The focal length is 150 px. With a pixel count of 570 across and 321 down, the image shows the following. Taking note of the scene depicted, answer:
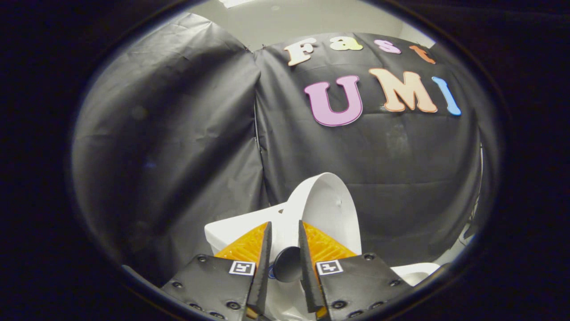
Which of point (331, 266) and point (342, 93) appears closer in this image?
point (331, 266)

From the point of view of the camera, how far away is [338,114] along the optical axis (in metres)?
0.62

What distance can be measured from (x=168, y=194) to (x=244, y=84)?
2.432ft

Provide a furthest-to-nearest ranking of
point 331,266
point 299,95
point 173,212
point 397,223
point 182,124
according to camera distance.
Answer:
point 299,95 → point 397,223 → point 182,124 → point 173,212 → point 331,266

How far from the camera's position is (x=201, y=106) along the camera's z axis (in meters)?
0.49

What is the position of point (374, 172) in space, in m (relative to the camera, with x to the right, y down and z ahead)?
(0.375, 0.030, 0.557)

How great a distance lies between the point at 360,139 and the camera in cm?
58.2

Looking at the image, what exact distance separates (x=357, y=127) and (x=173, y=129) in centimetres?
75.8

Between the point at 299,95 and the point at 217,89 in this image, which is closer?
the point at 217,89

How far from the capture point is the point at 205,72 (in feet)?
1.65

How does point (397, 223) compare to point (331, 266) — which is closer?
point (331, 266)

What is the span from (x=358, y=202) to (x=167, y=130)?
2.807ft

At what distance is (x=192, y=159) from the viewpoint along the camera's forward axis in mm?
442

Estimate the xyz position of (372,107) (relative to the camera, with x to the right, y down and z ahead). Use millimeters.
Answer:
(383, -309, 535)

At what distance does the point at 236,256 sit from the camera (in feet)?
0.25

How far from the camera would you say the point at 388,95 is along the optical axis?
48.0cm

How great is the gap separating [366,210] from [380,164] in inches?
9.78

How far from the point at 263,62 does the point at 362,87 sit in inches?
29.15

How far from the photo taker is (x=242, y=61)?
70.8cm

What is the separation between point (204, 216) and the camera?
43.2cm

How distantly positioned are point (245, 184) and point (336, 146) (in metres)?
0.44

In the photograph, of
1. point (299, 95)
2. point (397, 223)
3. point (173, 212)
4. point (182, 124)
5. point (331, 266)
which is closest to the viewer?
point (331, 266)

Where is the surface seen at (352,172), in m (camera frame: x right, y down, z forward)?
(0.289, 0.030, 0.606)
